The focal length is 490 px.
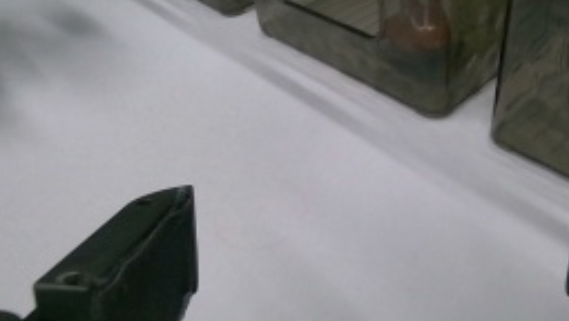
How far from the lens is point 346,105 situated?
246mm

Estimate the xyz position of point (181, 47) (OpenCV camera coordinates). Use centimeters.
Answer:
(-6.5, -7.3, 32.4)

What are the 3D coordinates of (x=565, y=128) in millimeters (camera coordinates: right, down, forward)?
(108, -13, 176)

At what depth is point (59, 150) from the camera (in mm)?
266

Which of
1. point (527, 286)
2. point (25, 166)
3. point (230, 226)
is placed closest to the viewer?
point (527, 286)

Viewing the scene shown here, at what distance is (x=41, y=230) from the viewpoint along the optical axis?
0.733 feet

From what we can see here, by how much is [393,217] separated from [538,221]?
5.4 cm

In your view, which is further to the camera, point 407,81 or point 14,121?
point 14,121

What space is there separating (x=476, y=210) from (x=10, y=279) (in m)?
0.19

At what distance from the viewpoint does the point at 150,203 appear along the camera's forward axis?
0.289 ft

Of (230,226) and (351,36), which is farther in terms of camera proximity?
(351,36)

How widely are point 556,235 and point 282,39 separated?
19.6 centimetres

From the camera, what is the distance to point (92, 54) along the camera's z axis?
0.34 meters

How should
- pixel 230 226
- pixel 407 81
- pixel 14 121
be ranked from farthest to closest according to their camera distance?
pixel 14 121, pixel 407 81, pixel 230 226

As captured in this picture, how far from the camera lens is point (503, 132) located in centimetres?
20.2

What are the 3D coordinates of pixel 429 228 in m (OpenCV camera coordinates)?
(0.055, 0.026, 0.179)

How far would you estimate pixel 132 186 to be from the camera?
234mm

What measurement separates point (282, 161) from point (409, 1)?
8.9cm

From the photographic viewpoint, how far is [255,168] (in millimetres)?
225

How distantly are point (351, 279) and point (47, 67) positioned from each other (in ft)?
0.87

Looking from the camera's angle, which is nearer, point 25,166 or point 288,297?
point 288,297

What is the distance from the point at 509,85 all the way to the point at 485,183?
0.04 meters

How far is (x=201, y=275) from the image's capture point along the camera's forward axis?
18.7 cm
